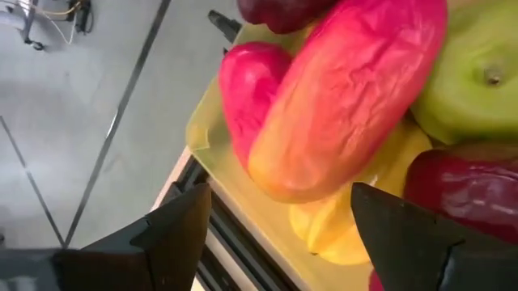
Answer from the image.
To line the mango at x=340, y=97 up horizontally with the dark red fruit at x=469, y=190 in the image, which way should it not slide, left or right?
left

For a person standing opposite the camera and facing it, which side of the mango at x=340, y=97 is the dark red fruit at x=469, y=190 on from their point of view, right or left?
left

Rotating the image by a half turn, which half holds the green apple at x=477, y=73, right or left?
left

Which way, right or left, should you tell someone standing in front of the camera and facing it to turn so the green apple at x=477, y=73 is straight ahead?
left

